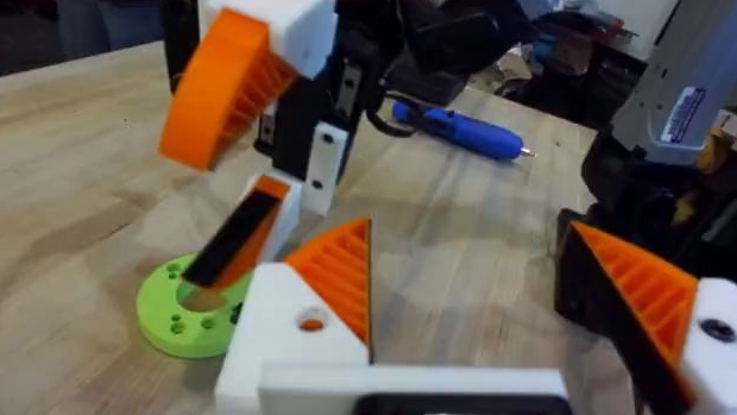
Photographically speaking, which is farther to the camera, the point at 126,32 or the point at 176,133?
the point at 126,32

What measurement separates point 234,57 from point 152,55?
64.6 centimetres

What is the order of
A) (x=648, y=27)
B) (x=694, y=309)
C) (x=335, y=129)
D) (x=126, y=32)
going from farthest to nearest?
(x=648, y=27), (x=126, y=32), (x=335, y=129), (x=694, y=309)

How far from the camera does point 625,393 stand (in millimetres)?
363

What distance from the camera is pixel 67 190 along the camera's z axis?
40.3cm

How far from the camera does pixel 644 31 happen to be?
6.422 feet

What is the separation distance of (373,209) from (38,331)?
31.5cm

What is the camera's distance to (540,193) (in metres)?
0.616

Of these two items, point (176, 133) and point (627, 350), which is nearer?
point (627, 350)

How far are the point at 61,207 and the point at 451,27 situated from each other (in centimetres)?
36.3

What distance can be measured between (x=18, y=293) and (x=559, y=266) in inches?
19.21

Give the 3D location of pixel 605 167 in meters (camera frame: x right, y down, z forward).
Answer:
(0.222, -0.038, 0.407)

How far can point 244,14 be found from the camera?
0.161m

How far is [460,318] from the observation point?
38.7 cm

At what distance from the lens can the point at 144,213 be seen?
40.3 centimetres

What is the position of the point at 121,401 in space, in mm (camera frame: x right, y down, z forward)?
(-152, 120, 264)

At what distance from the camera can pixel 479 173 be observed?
2.050ft

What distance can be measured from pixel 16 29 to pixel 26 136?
10.114ft

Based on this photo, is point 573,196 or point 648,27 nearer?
point 573,196

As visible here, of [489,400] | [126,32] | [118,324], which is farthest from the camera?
[126,32]

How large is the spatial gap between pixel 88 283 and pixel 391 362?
239mm

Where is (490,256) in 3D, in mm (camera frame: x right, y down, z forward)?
(133, 53, 471)

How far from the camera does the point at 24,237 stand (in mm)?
349
